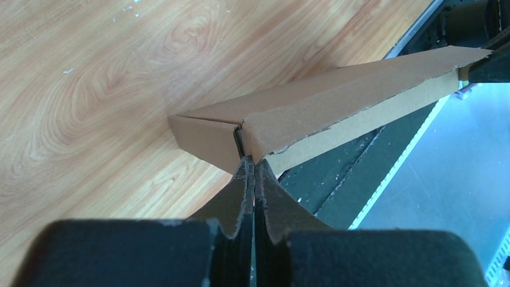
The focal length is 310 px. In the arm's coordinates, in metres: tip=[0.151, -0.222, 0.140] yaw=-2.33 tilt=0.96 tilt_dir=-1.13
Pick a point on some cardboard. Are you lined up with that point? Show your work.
Cardboard: pixel (283, 124)
Where the gripper would land if lowered straight down: (184, 143)
Offset right in the image ≈ 0.011 m
Offset up in the image ≈ 0.020 m
Image right, in the arm's axes = (cos(yaw), sin(yaw)) = (cos(-2.33), sin(-2.33)) = (-0.688, -0.725)
Image up, in the arm's axes = (-sin(yaw), cos(yaw)) = (0.725, -0.688)
Move = offset right · image right + offset up · image up = 0.011 · (-0.688, -0.725) + 0.020 · (0.725, -0.688) = (0.007, -0.022) m
New position = tip + move = (0.151, -0.222) + (0.007, -0.022) = (0.158, -0.244) m
Length of the move = √(0.007² + (-0.022)²) = 0.023 m
Lined up (within 0.02 m)? 0.023 ≥ 0.02, so no
